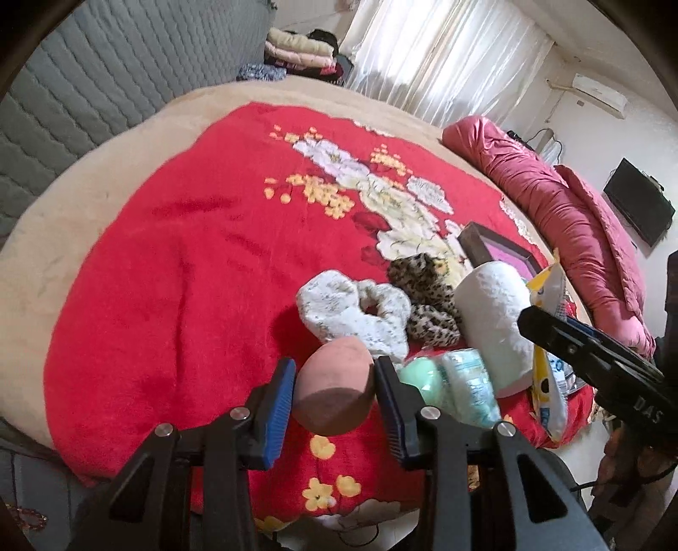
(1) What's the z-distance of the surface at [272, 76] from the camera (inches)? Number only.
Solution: 37.4
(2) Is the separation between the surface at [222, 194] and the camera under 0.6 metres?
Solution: Yes
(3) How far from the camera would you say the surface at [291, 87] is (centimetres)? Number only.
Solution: 87.0
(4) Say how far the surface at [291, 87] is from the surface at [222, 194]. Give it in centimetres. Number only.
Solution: 103.0
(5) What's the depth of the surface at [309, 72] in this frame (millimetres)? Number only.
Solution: 1276
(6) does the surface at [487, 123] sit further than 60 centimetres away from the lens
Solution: Yes
